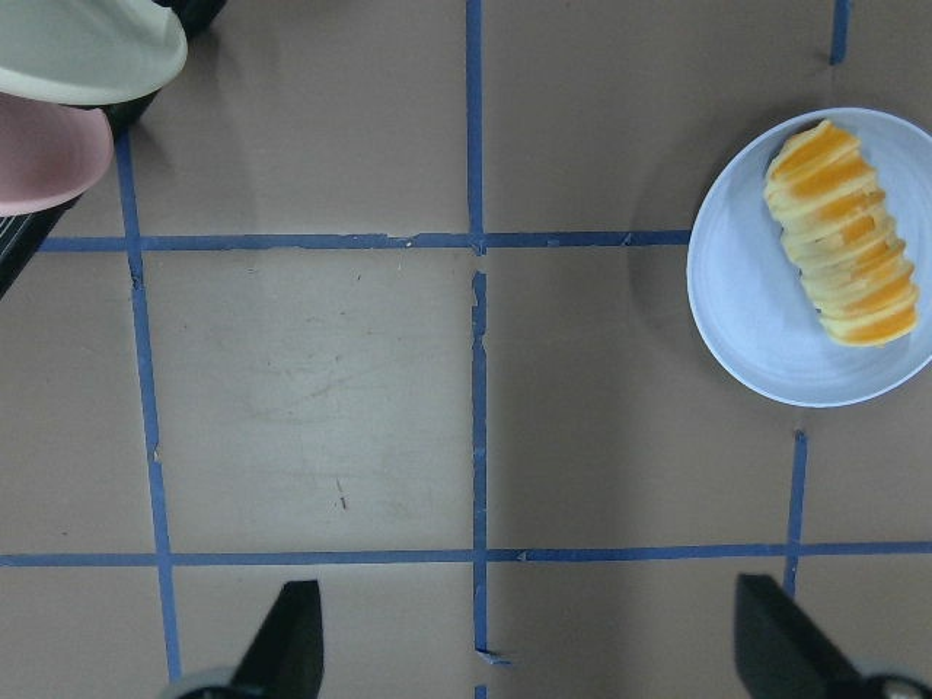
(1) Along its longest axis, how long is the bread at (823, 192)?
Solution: 150 mm
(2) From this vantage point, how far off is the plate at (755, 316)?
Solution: 482 mm
